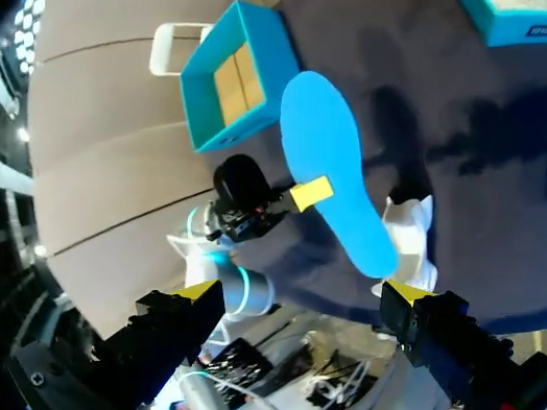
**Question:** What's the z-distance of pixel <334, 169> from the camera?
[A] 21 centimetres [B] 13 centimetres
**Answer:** A

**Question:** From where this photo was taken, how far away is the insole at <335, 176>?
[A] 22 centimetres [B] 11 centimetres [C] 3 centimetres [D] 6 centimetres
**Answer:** A

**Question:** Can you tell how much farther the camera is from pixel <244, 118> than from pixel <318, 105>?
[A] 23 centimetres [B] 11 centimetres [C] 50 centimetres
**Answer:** A

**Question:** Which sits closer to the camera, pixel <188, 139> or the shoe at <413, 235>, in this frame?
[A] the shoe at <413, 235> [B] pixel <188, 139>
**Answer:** A

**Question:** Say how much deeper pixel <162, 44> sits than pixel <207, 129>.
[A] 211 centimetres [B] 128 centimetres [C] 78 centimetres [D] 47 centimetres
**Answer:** D

